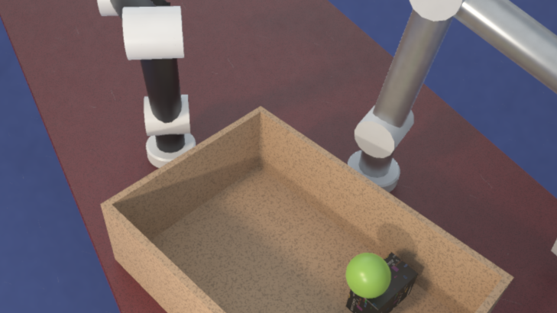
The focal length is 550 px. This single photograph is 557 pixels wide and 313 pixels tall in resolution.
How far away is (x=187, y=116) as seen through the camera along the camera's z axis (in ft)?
3.917

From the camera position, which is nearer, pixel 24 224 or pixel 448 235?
pixel 448 235

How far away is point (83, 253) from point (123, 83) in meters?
0.666

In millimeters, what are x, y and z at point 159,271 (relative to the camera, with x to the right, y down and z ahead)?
(-201, 194, 930)

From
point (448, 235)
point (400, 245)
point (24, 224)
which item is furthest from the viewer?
point (24, 224)

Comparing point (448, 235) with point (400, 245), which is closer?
point (448, 235)

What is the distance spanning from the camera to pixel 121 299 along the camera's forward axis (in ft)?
3.398

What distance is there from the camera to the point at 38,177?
2.061m

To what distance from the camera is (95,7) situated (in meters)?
1.750

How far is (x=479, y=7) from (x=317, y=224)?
54.3 centimetres

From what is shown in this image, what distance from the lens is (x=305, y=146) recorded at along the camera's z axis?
3.699 ft

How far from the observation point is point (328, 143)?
137.0 centimetres

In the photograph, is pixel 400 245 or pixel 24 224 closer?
pixel 400 245

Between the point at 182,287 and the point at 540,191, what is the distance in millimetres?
886

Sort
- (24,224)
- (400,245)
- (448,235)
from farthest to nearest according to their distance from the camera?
(24,224), (400,245), (448,235)

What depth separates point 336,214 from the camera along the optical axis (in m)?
1.170

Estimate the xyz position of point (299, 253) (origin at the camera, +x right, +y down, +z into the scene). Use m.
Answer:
(0.044, 0.198, 1.130)

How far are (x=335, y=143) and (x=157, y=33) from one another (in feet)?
1.972

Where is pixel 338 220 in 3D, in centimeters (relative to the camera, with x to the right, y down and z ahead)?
(12.7, 13.6, 117.5)

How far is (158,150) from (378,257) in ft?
1.900

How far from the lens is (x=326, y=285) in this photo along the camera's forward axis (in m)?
1.079

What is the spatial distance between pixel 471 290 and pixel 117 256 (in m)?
0.670

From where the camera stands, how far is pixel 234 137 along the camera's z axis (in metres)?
1.158
